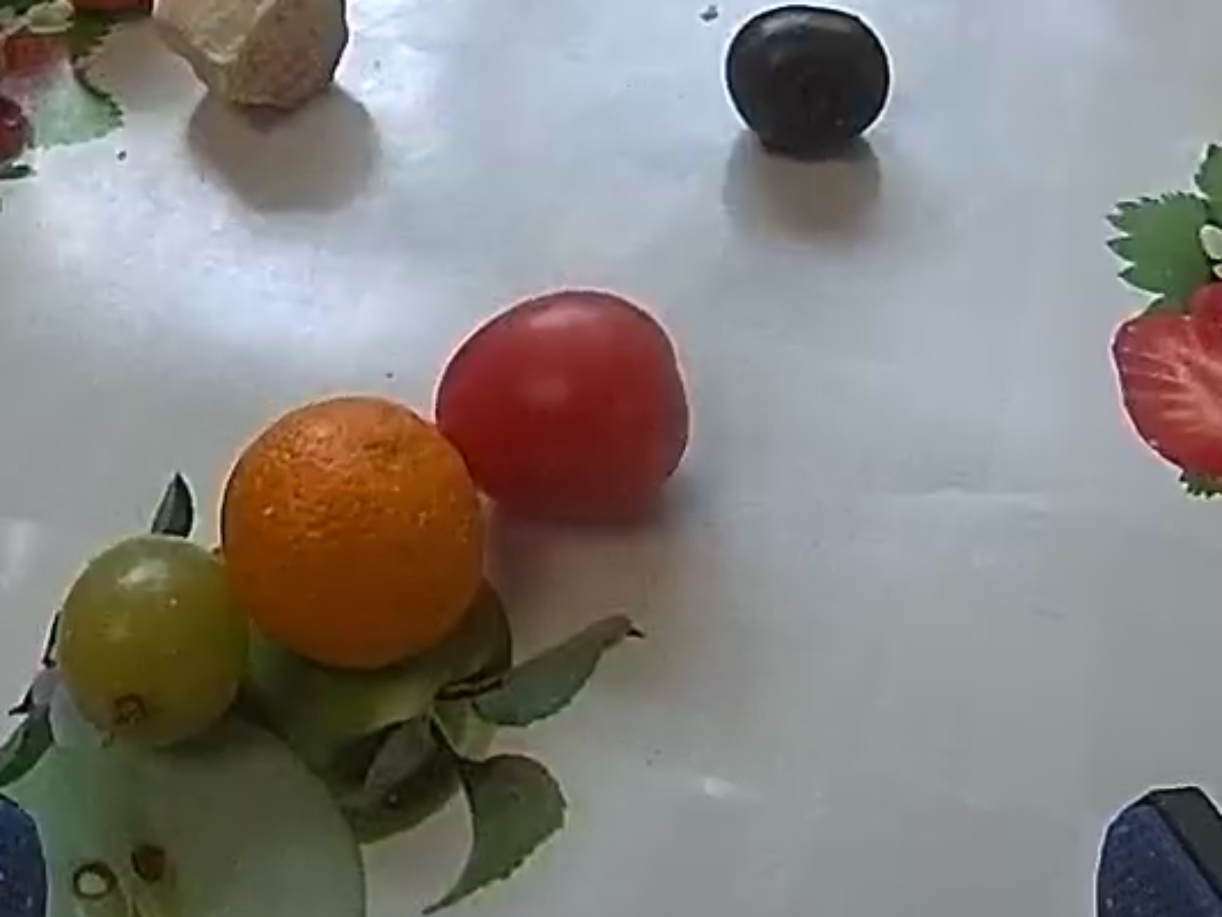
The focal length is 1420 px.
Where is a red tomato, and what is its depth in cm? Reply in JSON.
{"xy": [562, 395], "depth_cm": 18.4}
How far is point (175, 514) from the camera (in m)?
0.206
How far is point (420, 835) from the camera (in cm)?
17.2
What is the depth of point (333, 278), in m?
0.235
